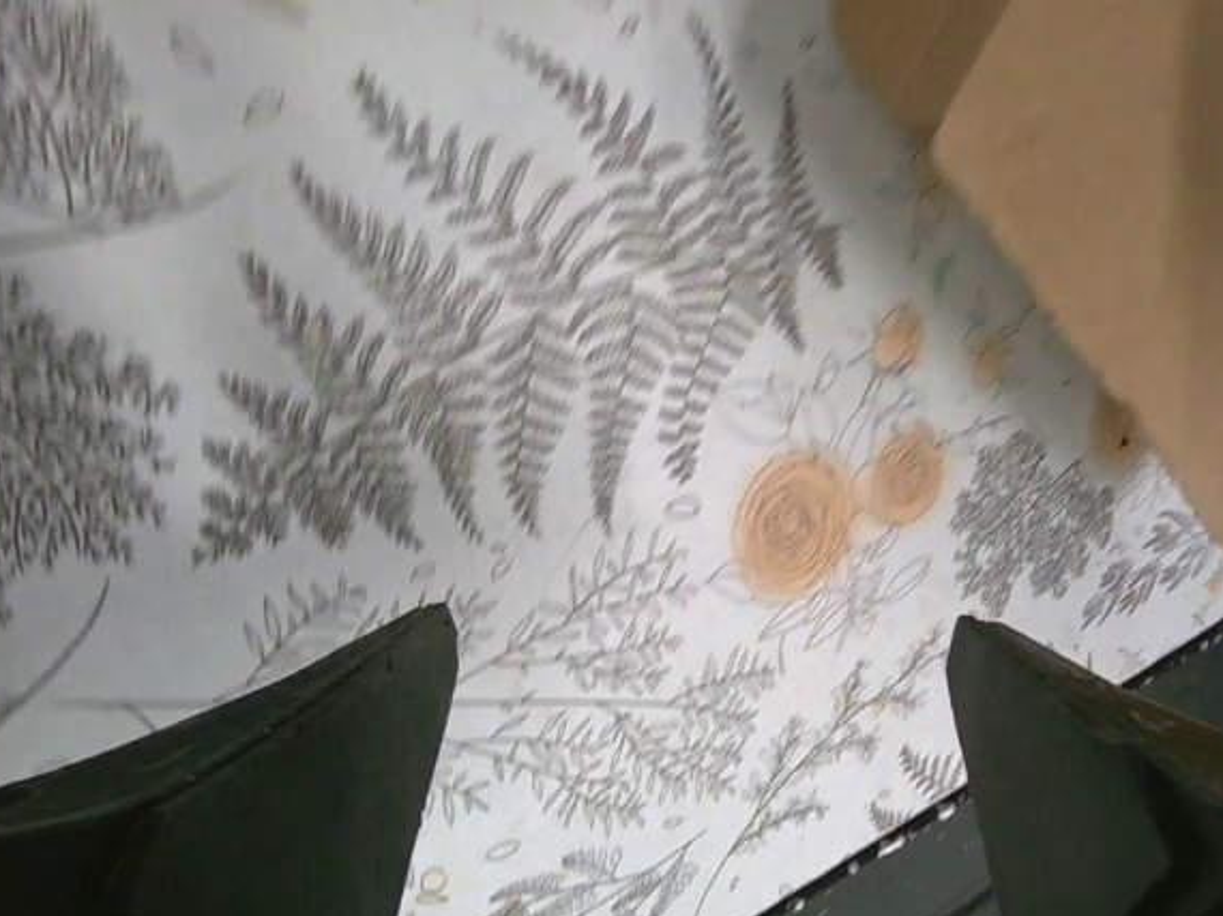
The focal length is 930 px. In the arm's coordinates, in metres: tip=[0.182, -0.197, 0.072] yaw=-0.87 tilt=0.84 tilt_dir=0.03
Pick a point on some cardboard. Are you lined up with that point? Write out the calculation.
Cardboard: pixel (1174, 149)
Going straight down, the gripper lands at: (534, 551)
Error right in the picture: about 0.139 m
Error up in the picture: about 0.088 m
Picture right, in the arm's axes = (cos(yaw), sin(yaw)) = (cos(-0.87), sin(-0.87)) = (0.645, -0.764)
Picture up, in the arm's axes = (-sin(yaw), cos(yaw)) = (0.764, 0.645)
Move = error right * picture right + error up * picture up = 0.139 * (0.645, -0.764) + 0.088 * (0.764, 0.645) = (0.157, -0.049) m
New position = tip + move = (0.182, -0.197) + (0.157, -0.049) = (0.339, -0.246) m
Distance to move = sqrt(0.157^2 + (-0.049)^2) = 0.164 m
Lined up (within 0.02 m)? 0.164 >= 0.02, so no
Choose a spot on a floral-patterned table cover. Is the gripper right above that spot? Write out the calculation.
Floral-patterned table cover: pixel (346, 309)
Going straight down, the gripper lands at: (534, 551)
Error right in the picture: about -0.035 m
Error up in the picture: about 0.052 m
Picture right, in the arm's axes = (cos(yaw), sin(yaw)) = (cos(-0.87), sin(-0.87)) = (0.645, -0.764)
Picture up, in the arm's axes = (-sin(yaw), cos(yaw)) = (0.764, 0.645)
Move = error right * picture right + error up * picture up = -0.035 * (0.645, -0.764) + 0.052 * (0.764, 0.645) = (0.017, 0.060) m
New position = tip + move = (0.182, -0.197) + (0.017, 0.060) = (0.199, -0.137) m
Distance to move = sqrt(0.017^2 + 0.060^2) = 0.062 m
Lined up (within 0.02 m)? 0.062 >= 0.02, so no
